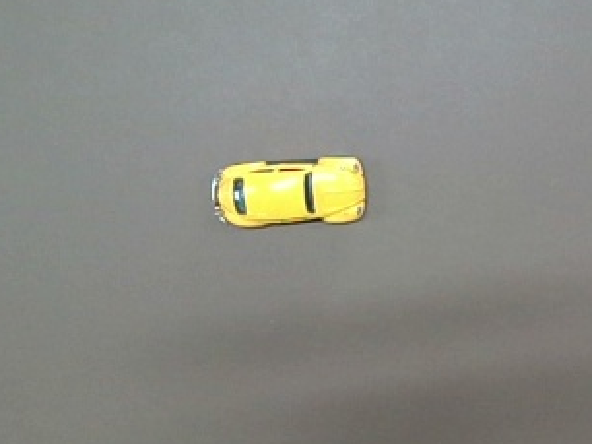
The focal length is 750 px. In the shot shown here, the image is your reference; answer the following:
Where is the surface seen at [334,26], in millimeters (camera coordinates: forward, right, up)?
(554, 30, 141)

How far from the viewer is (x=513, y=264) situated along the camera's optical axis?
55.6 cm

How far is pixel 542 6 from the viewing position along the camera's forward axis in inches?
20.95

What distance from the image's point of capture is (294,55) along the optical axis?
560mm

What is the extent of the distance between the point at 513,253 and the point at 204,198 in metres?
0.236

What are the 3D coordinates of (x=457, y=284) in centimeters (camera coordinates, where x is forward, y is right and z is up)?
(56.3, 12.3, -4.7)

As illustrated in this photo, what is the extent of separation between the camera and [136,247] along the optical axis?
0.592m

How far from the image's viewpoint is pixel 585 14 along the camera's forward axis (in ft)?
1.734

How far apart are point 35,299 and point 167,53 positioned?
0.698ft

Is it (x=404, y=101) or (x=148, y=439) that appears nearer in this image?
(x=404, y=101)

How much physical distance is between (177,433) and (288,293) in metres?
0.144

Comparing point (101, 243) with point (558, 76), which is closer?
point (558, 76)

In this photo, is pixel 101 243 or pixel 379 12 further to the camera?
pixel 101 243

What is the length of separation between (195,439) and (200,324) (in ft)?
0.306

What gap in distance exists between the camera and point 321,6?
0.554 m

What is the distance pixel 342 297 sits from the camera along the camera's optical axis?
22.69 inches

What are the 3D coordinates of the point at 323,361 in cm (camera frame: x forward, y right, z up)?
(58.4, 2.2, -10.9)

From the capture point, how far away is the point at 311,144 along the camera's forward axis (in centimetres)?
56.6

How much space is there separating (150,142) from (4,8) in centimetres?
13.7

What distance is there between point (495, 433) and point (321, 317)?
0.167m

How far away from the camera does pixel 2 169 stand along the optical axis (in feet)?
1.962
